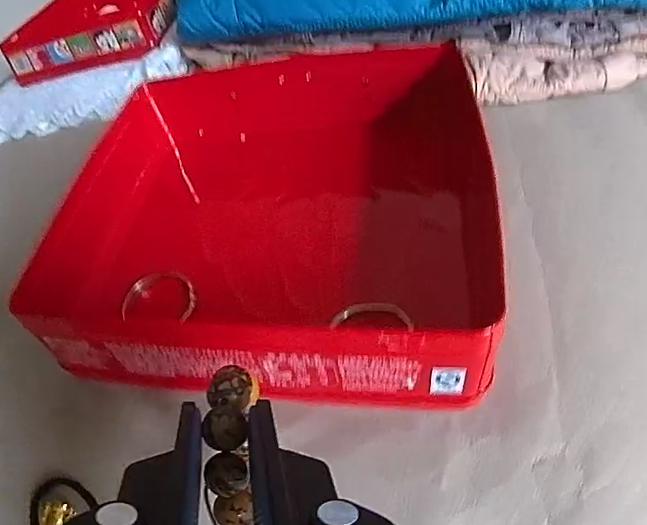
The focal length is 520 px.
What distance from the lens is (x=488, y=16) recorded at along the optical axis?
1.272 feet

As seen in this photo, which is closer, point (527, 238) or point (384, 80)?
point (527, 238)

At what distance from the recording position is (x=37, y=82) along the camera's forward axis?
0.548 m

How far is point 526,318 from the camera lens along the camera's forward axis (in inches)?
10.44

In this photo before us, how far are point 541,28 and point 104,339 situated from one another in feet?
1.329

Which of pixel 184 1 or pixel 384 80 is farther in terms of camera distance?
pixel 184 1

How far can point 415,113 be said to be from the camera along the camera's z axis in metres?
0.376

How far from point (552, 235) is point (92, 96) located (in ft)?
1.504

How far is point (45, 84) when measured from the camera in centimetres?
52.0

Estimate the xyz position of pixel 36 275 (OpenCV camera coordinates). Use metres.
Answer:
(-0.164, 0.006, 0.263)

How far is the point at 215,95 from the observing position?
0.385 metres

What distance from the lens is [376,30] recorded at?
42.5 centimetres

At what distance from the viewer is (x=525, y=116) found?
1.223ft

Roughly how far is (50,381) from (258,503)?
0.855ft

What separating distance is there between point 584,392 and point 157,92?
1.195 feet

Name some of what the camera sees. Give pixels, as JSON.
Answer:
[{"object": "brown wooden bead bracelet", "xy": [228, 426]}, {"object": "open red tin box", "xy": [266, 368]}]

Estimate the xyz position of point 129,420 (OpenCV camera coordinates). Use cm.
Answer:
(-10.6, 8.9, 26.1)

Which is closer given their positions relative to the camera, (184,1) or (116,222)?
(116,222)
